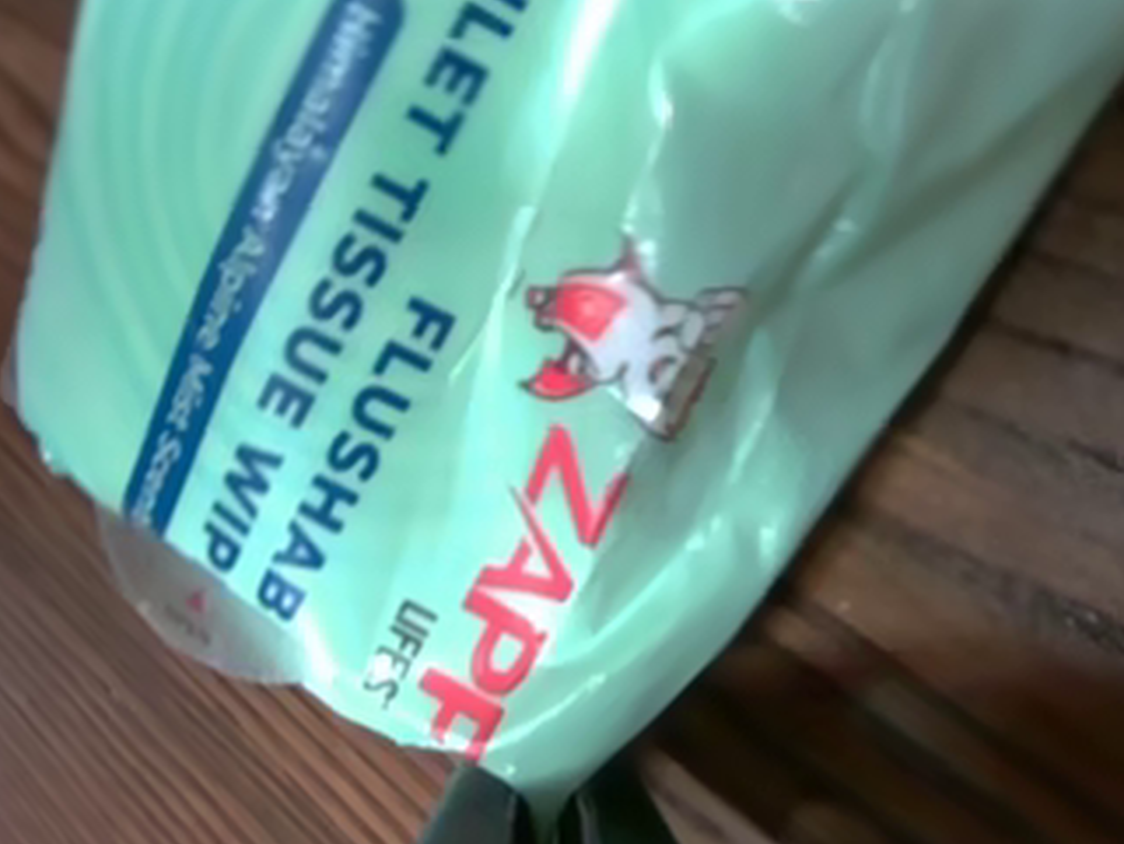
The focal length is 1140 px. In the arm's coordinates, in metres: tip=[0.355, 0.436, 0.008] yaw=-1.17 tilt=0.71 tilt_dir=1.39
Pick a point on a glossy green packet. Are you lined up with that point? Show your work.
Glossy green packet: at (607, 54)
Where the gripper would land, going straight down: (643, 742)
Gap right in the image ≈ 0.015 m (measured in the arm's xy plane; from this camera angle, the point appears left of the landing spot)
Gap up in the image ≈ 0.057 m
Image right, in the arm's axes = (cos(yaw), sin(yaw)) = (cos(-1.17), sin(-1.17)) = (0.390, -0.921)
Image up, in the arm's axes = (-sin(yaw), cos(yaw)) = (0.921, 0.390)
Move = gap right × image right + gap up × image up = 0.015 × (0.390, -0.921) + 0.057 × (0.921, 0.390) = (0.058, 0.008) m
New position = tip + move = (0.355, 0.436) + (0.058, 0.008) = (0.413, 0.444) m
Length of the move = √(0.058² + 0.008²) = 0.059 m
Lined up (within 0.02 m)? 0.059 ≥ 0.02, so no
